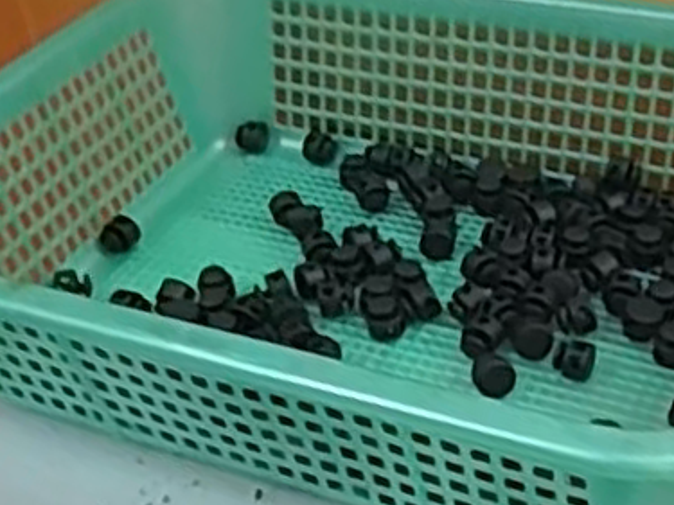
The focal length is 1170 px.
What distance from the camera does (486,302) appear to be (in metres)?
0.520

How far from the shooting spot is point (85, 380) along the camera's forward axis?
0.470m

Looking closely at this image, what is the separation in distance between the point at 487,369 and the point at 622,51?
188mm

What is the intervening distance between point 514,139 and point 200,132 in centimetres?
18.2

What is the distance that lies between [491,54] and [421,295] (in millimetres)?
150

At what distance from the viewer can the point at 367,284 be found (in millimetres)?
544

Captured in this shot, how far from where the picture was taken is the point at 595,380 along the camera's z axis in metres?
0.491

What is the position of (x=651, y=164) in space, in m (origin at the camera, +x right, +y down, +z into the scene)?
(0.157, -0.044, 0.581)

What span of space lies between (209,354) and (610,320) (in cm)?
20.5

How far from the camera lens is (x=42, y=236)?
0.585 meters

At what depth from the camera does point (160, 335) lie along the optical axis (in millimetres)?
394

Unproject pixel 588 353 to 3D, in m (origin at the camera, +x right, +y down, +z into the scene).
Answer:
(0.106, 0.042, 0.487)

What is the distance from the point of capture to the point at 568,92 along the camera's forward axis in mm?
595

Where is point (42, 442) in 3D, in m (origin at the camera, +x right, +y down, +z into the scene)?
(-0.124, 0.081, 0.503)

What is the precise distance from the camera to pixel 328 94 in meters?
0.672

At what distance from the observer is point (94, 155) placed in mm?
614

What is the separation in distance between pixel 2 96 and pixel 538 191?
26.1 cm

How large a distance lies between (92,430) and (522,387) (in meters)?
0.183
